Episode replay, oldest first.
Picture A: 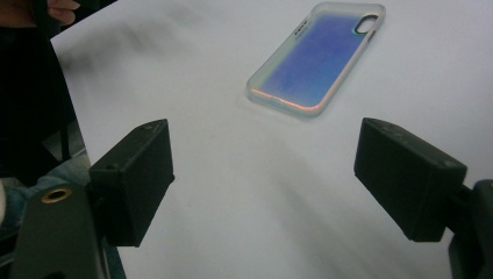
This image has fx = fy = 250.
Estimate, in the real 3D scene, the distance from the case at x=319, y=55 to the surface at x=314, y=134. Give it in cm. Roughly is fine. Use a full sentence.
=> Measured point to point, the case at x=319, y=55 and the surface at x=314, y=134 are 9 cm apart.
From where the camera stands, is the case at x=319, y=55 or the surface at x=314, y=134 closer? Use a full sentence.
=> Of the surface at x=314, y=134 and the case at x=319, y=55, the one nearer the lens is the surface at x=314, y=134.
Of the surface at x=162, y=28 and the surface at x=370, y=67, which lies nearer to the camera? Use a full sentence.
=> Between the surface at x=162, y=28 and the surface at x=370, y=67, the one closer to the camera is the surface at x=370, y=67.
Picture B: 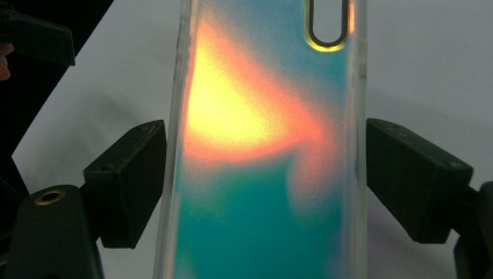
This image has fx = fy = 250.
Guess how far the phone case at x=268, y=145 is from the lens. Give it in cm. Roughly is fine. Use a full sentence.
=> The phone case at x=268, y=145 appears at a camera distance of 8 cm.
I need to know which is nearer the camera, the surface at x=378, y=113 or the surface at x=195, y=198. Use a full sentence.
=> For the surface at x=378, y=113 versus the surface at x=195, y=198, closer to the camera is the surface at x=195, y=198.
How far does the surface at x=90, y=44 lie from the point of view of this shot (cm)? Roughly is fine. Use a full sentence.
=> The camera sees the surface at x=90, y=44 at a depth of 38 cm.
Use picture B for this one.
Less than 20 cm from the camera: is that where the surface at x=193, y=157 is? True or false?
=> True
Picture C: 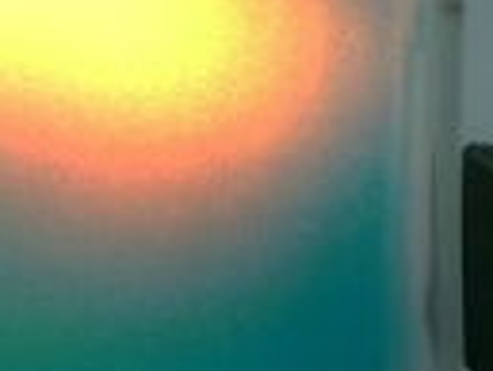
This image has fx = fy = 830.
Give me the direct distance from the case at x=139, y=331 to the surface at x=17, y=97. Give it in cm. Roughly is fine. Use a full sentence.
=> The Euclidean distance from the case at x=139, y=331 to the surface at x=17, y=97 measures 3 cm.
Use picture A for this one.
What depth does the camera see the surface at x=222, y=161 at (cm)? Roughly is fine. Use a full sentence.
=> The distance between the lens and the surface at x=222, y=161 is 20 cm.
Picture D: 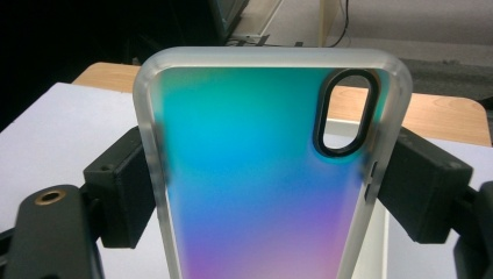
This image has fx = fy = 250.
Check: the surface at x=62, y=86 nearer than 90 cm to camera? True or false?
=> True
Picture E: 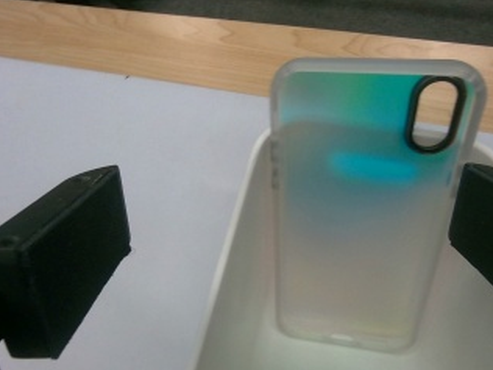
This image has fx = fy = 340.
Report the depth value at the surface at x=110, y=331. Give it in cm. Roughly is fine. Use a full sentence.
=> The camera is separated from the surface at x=110, y=331 by 22 cm.
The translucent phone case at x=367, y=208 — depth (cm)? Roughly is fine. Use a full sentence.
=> From the viewpoint of this photo, the translucent phone case at x=367, y=208 is 14 cm away.
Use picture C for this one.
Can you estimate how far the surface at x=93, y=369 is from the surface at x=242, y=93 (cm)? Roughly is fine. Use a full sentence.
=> The straight-line distance between the surface at x=242, y=93 and the surface at x=93, y=369 is 3 cm.
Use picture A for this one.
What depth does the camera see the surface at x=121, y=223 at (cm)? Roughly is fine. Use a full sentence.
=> The camera sees the surface at x=121, y=223 at a depth of 7 cm.
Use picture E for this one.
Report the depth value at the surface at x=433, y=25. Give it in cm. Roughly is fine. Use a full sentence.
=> Along the camera's viewing axis, the surface at x=433, y=25 is 113 cm out.
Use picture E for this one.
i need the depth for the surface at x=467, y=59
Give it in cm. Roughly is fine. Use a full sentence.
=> The camera sees the surface at x=467, y=59 at a depth of 27 cm.
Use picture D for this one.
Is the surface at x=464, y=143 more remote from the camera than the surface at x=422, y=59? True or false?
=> False
